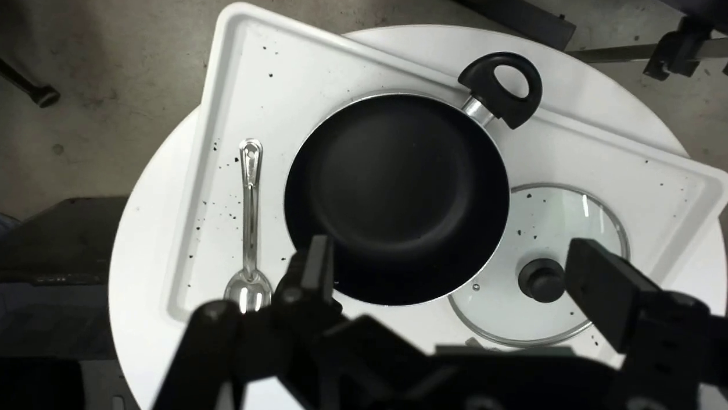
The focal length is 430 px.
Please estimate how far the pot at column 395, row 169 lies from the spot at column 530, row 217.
About 19.5 cm.
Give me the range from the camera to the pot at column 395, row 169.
About 56.8 cm.
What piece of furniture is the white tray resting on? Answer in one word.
Table
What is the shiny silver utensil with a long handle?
a metal spoon
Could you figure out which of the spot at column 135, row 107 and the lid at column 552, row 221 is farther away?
The spot at column 135, row 107.
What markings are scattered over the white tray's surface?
Small dark specks are scattered over it.
